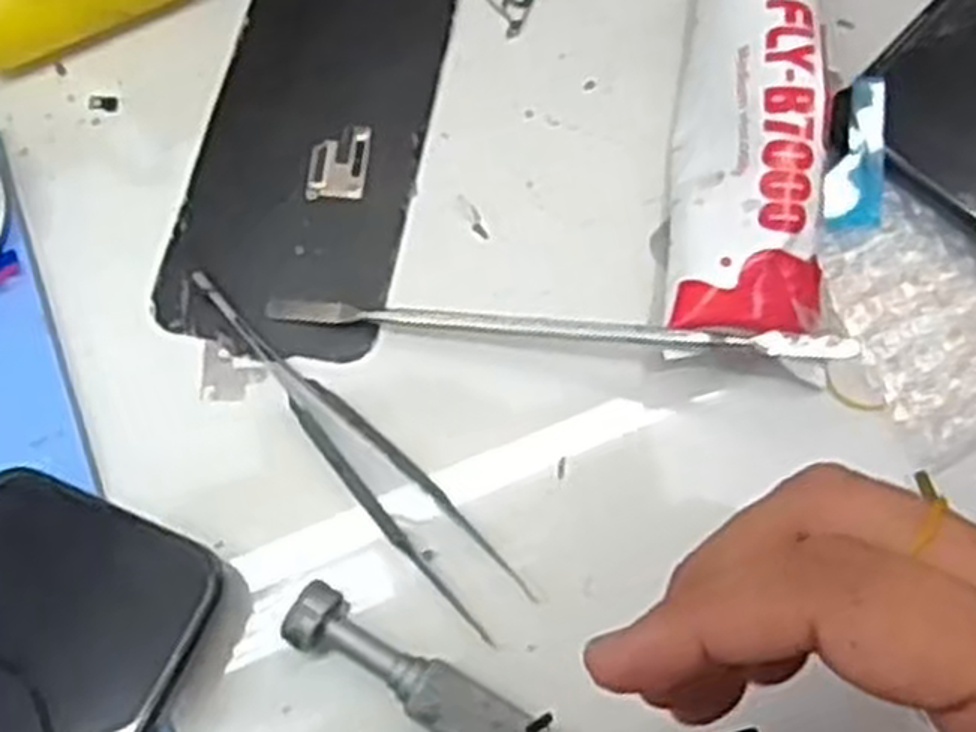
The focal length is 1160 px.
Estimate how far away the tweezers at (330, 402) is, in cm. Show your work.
Edge pixels: (193, 273), (492, 645)
True size parallel to the image plane ≈ 13.5 cm
Size in the image = √((492 − 193)² + (645 − 273)²) = 477 px
Distance from the camera = focal length × true size ÷ size in the image = 1160 × 13.5 ÷ 477 = 32.8 cm
